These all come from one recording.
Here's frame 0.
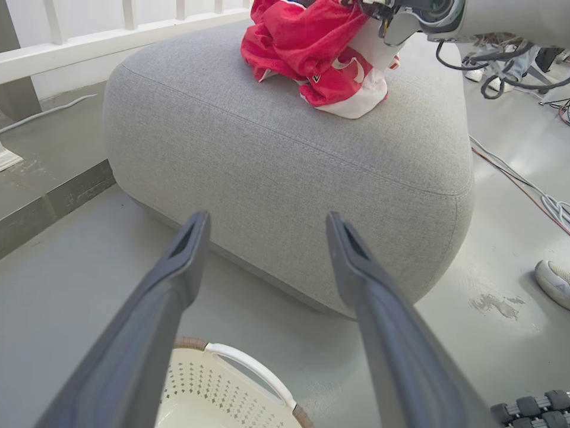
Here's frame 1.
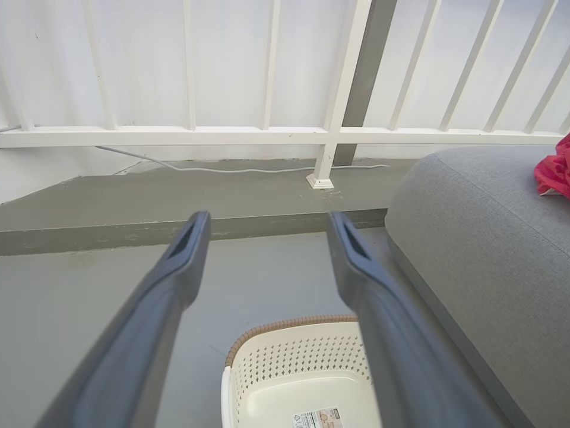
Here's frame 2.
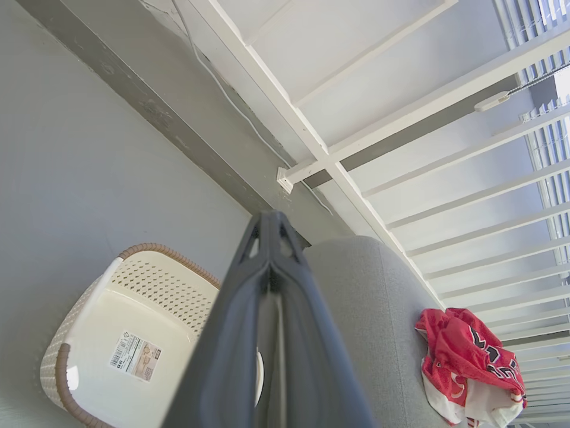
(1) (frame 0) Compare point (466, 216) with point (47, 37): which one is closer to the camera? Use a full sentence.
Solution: Of the two, point (466, 216) and point (47, 37), the one nearest the camera is point (466, 216).
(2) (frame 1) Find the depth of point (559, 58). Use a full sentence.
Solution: The distance between the lens and point (559, 58) is 103.9 cm.
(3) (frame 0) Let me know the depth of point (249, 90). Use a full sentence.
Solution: The estimated depth of point (249, 90) from the camera is 34.8 cm.
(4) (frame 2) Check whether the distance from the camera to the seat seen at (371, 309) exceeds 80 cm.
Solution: no
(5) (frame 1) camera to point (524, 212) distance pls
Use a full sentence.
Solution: Point (524, 212) sits 46.9 cm from the camera.
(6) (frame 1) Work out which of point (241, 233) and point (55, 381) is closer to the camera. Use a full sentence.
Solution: Out of point (241, 233) and point (55, 381), closest to the camera is point (55, 381).
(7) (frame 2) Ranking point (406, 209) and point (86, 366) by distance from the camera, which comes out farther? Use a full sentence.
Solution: When point (406, 209) and point (86, 366) are compared by camera distance, the farther is point (406, 209).
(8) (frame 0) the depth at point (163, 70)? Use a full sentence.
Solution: The z-distance from the camera to point (163, 70) is 36.0 cm.
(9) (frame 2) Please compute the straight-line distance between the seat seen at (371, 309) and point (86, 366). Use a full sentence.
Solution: distance from the seat seen at (371, 309) to point (86, 366) is roughly 49.9 cm
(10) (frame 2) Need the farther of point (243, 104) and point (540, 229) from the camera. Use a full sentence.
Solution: Between point (243, 104) and point (540, 229), the greater distance from the camera belongs to point (540, 229).
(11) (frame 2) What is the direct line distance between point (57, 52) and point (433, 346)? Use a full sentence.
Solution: Measured point to point, point (57, 52) and point (433, 346) are 92.0 cm apart.
